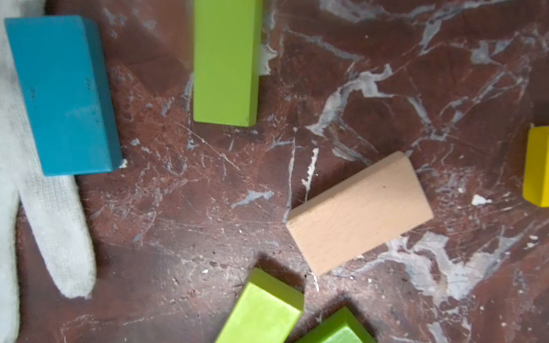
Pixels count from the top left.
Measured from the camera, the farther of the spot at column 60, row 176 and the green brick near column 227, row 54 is the spot at column 60, row 176.
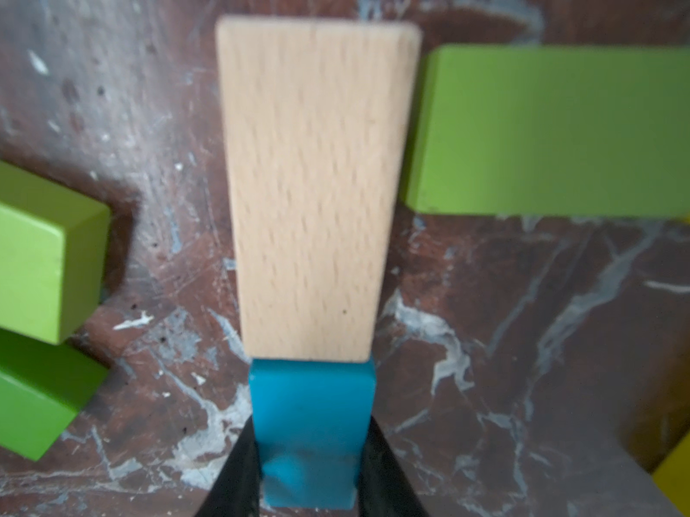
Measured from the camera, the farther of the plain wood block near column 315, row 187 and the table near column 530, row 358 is the table.
